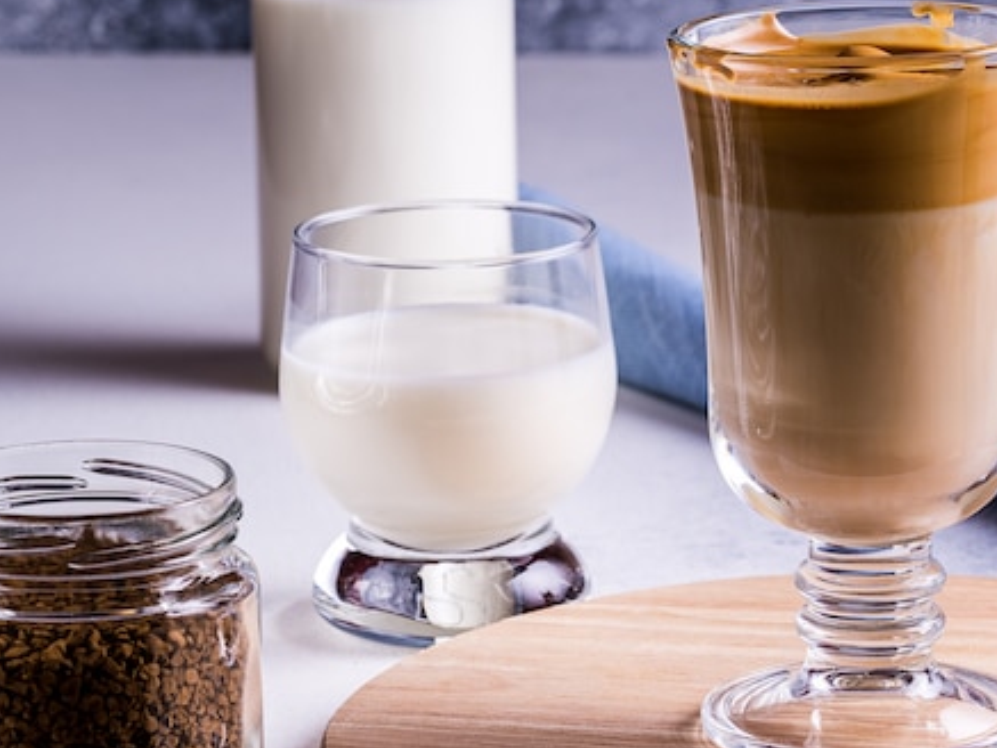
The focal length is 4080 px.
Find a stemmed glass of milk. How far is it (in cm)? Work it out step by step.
Position in the image: (446, 407)
Opposite edges: (432, 639), (455, 206)
Apparent size = √((455 − 432)² + (639 − 206)²) = 434 px
Real size ≈ 9.7 cm
Depth = focal length × real size / apparent size = 4080 × 9.7 / 434 = 91.2 cm
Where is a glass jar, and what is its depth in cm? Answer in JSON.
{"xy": [83, 667], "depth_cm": 76.1}
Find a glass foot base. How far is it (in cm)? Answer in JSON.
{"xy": [868, 721], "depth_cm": 82.9}
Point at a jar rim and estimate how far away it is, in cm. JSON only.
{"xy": [74, 496], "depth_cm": 82.4}
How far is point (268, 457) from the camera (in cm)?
105.2
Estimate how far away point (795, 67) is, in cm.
78.5
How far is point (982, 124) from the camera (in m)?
0.80
